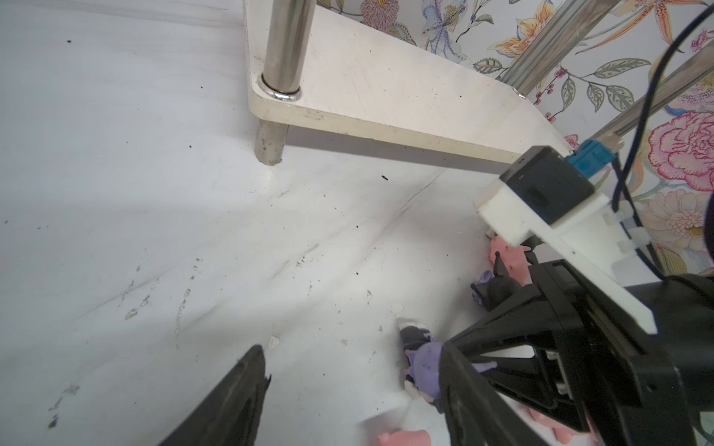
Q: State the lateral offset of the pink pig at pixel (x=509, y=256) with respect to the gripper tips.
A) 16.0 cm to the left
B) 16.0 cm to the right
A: B
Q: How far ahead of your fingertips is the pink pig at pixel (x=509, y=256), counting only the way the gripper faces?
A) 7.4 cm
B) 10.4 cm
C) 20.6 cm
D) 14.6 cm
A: D
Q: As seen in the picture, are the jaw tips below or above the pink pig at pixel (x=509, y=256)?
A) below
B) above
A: A
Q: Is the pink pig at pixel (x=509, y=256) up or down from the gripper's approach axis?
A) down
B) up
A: A
